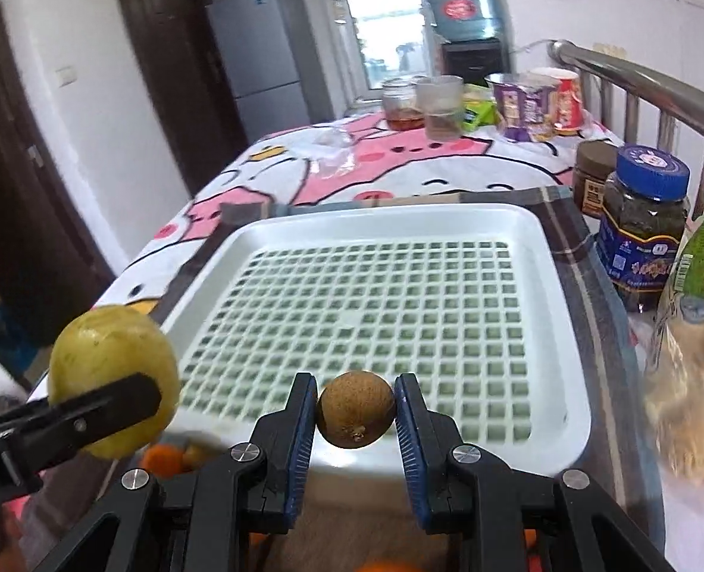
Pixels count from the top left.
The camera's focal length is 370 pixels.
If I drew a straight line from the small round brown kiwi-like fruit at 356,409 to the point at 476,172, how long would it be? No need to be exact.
The distance is about 453mm.

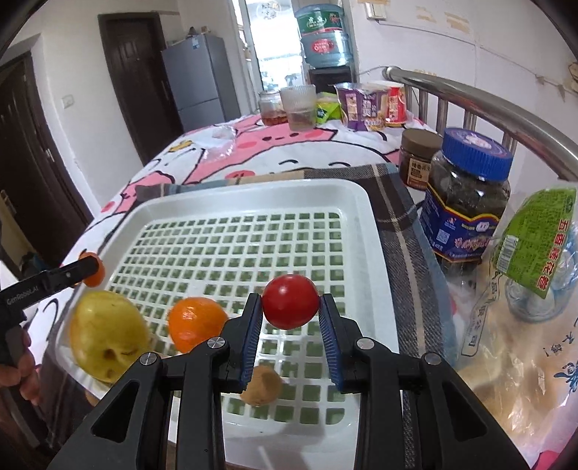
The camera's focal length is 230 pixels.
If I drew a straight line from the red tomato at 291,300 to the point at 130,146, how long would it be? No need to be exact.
The distance is about 2042mm.

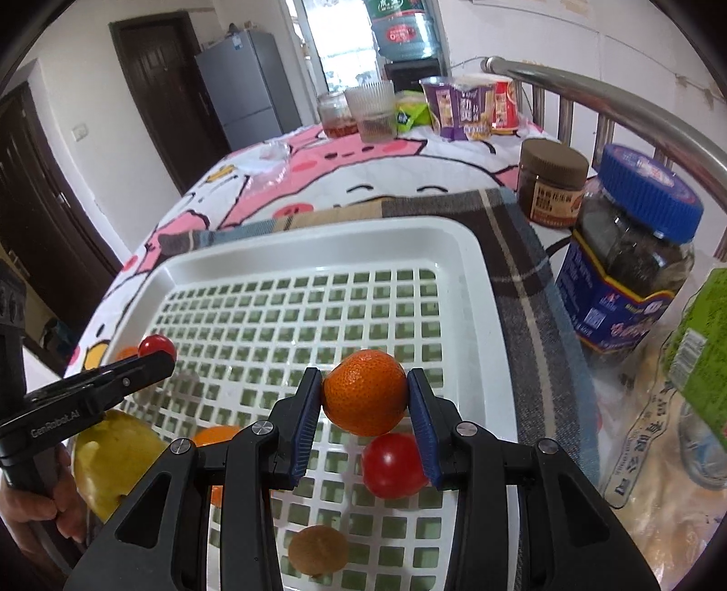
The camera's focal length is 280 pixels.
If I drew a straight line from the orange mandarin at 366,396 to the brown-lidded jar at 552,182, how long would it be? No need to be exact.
The distance is about 232mm.

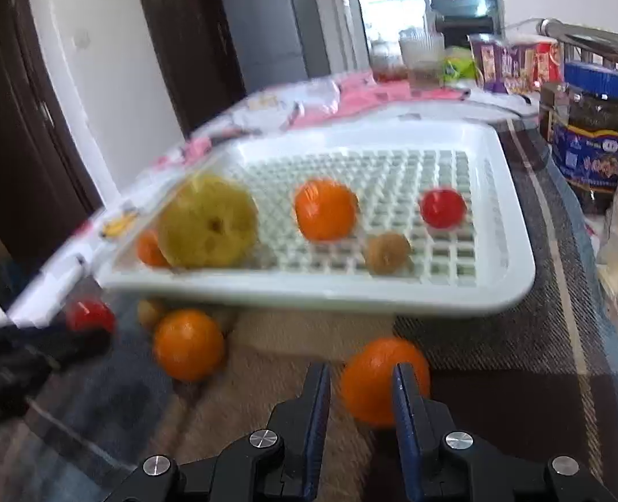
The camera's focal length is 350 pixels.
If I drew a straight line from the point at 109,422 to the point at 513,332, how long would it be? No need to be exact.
The distance is about 245mm.

